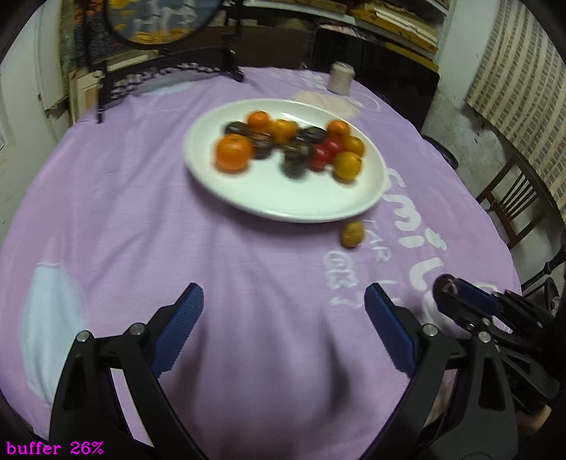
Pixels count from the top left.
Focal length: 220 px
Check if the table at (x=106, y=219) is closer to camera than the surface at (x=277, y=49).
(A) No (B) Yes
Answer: B
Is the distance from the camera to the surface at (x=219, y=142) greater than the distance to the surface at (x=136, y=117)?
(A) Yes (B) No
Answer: B
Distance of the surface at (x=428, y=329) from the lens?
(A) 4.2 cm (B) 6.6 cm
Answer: B
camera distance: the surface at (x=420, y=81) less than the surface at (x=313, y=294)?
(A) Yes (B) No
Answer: B
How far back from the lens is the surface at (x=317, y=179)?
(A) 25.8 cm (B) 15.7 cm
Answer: A
